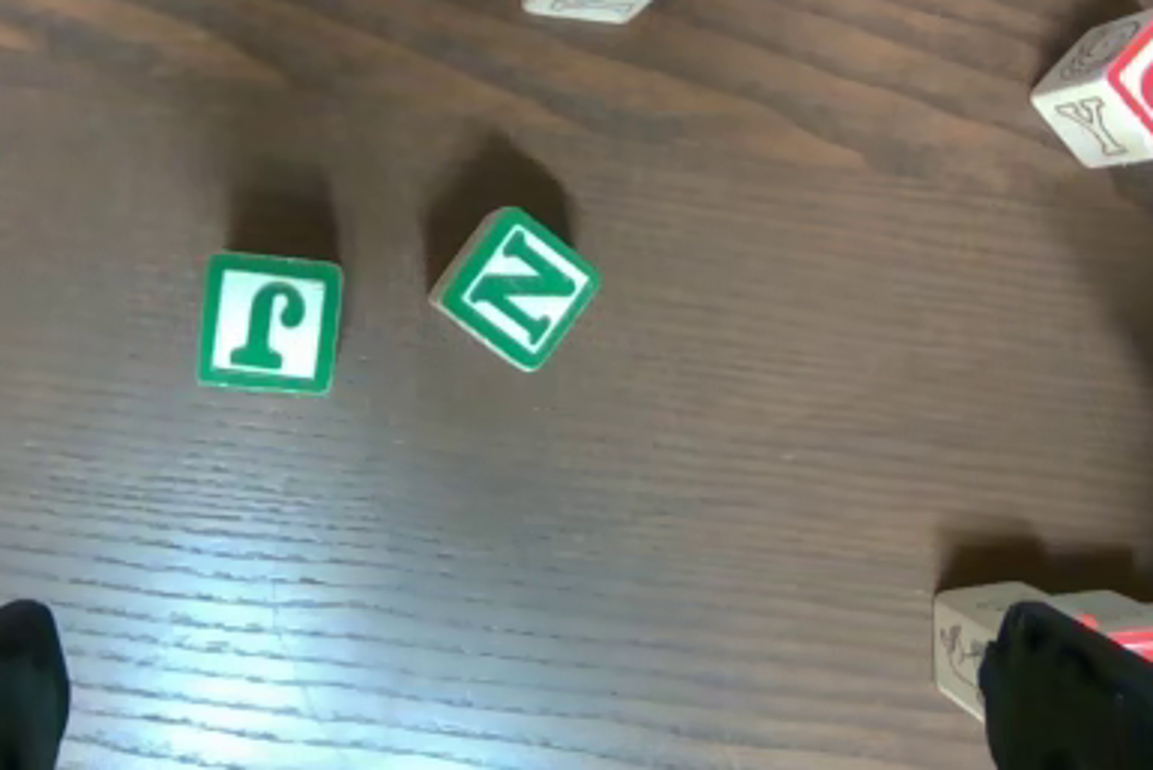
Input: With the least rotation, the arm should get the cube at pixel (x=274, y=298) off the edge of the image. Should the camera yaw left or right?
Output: right
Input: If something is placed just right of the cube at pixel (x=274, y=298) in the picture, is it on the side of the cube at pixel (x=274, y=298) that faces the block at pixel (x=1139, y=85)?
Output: yes
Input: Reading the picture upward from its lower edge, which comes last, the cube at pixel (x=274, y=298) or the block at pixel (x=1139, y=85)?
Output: the block
